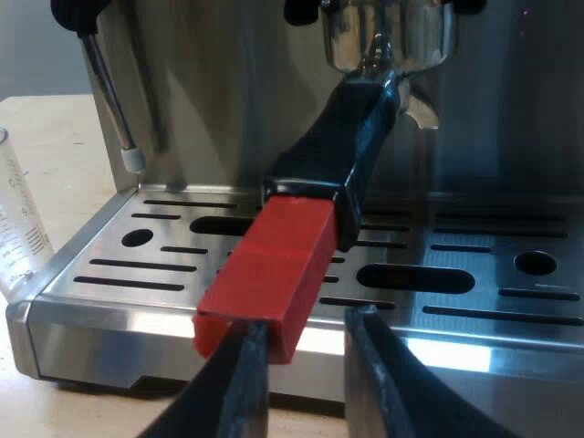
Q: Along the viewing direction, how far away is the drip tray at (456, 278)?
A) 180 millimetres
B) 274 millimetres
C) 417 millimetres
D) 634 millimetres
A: B
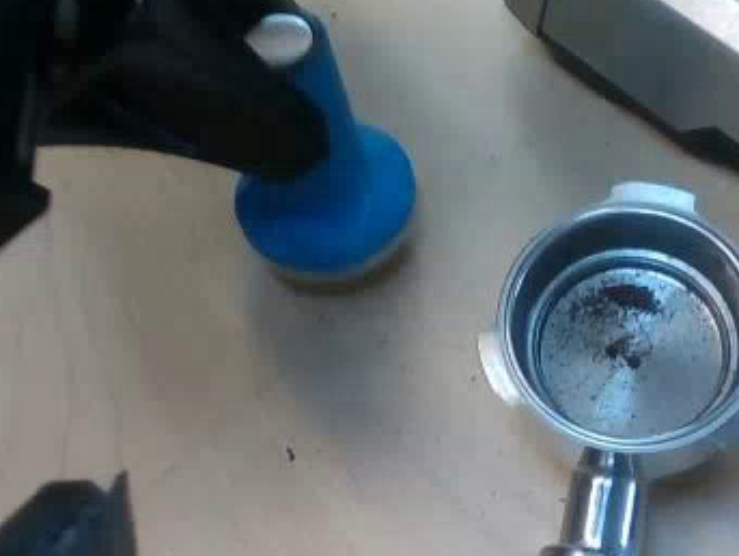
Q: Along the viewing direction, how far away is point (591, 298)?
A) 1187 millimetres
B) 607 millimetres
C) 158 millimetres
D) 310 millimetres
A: D
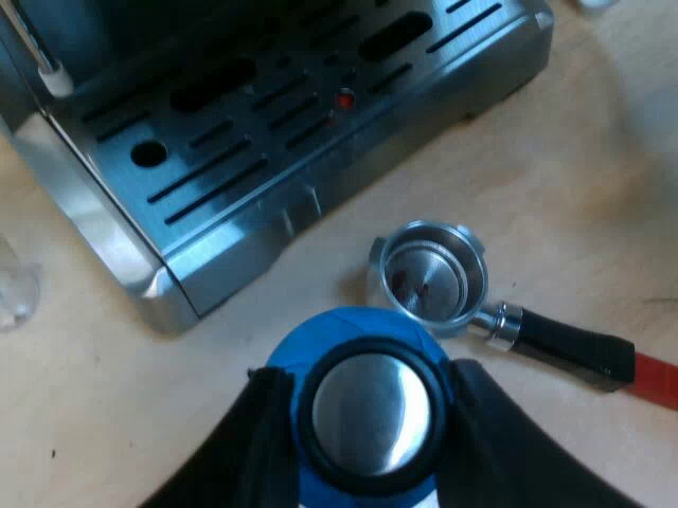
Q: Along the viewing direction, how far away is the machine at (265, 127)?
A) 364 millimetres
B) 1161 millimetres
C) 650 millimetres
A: A
